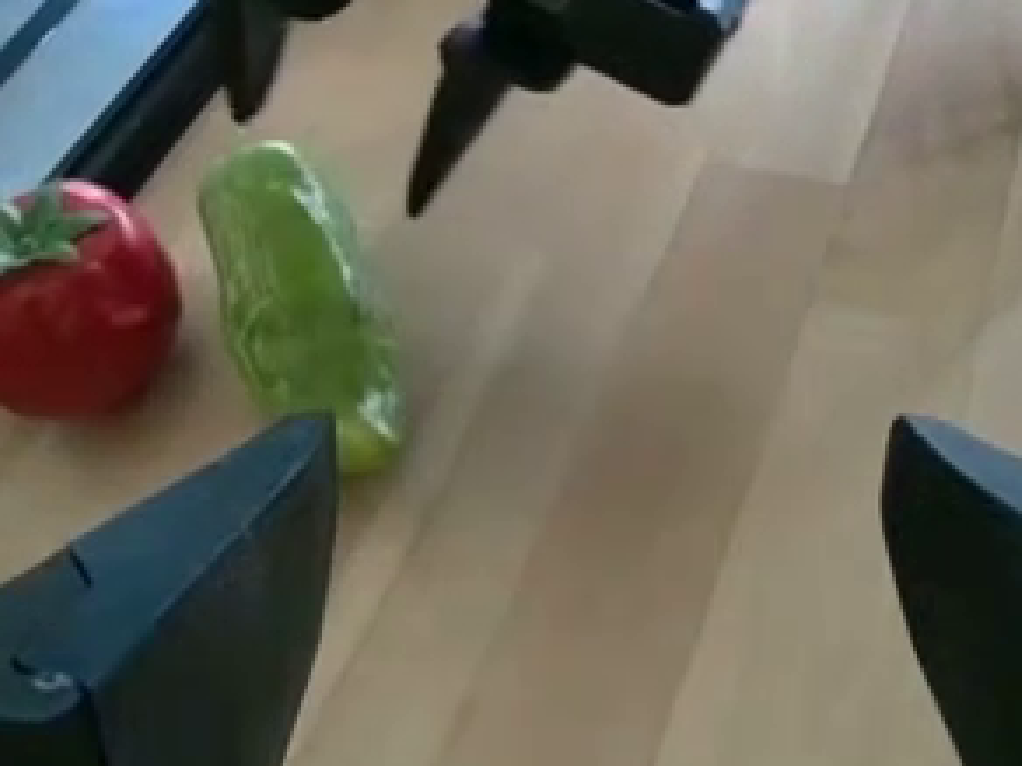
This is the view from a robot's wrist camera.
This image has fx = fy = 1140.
Quick check: is the green pod near 299,302 less than 7.9 cm wide? True or false? -> true
Could you check if the red tomato near 57,288 is to the left or right of the green pod near 299,302 in this image? -> left
